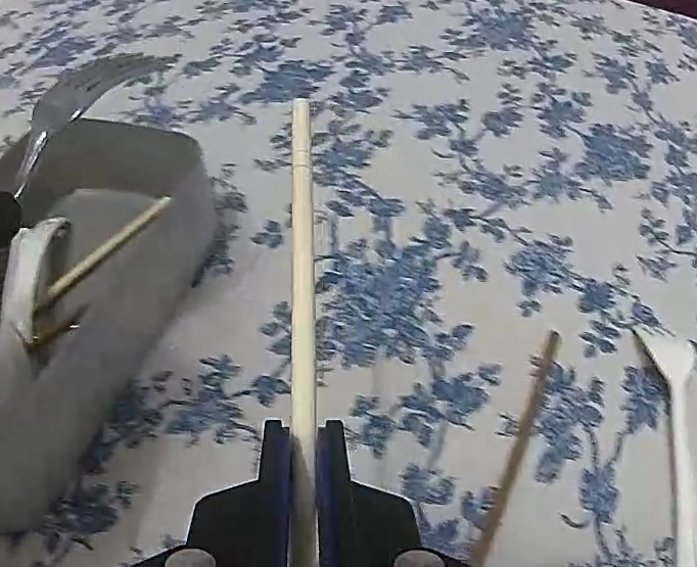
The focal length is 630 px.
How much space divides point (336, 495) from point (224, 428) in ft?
0.572

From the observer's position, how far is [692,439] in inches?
9.75

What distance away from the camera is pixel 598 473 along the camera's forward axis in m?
0.242

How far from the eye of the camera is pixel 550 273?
1.028 feet

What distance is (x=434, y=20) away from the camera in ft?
1.647

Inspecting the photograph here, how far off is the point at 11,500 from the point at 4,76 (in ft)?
1.391

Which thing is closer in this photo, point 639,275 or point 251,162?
point 639,275

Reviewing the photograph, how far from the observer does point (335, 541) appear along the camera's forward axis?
8.6cm

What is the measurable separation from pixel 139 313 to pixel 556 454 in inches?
7.58

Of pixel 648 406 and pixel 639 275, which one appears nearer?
pixel 648 406

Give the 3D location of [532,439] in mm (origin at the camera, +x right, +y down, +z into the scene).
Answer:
(79, 66, 254)

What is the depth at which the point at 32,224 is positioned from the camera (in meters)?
0.346

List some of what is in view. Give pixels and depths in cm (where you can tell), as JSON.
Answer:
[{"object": "white plastic spoon", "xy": [680, 468], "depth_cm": 23.5}, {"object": "thin brown wooden chopstick", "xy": [521, 437], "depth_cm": 25.4}, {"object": "pale cream chopstick", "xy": [301, 253]}]

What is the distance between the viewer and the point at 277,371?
28.0 cm

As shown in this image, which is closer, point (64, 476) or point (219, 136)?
point (64, 476)

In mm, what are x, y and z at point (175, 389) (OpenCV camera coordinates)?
(-78, 48, 274)

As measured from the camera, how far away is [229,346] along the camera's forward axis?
0.289 meters

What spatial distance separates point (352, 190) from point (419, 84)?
12.8 cm
